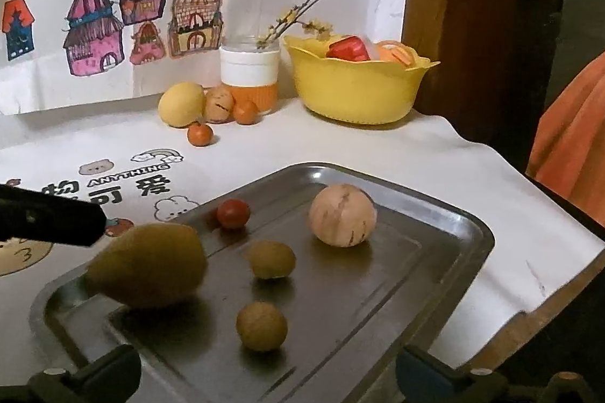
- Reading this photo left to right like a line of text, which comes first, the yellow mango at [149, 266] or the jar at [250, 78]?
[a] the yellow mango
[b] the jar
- a
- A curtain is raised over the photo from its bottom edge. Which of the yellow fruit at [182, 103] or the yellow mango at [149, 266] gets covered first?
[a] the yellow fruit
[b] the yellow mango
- b
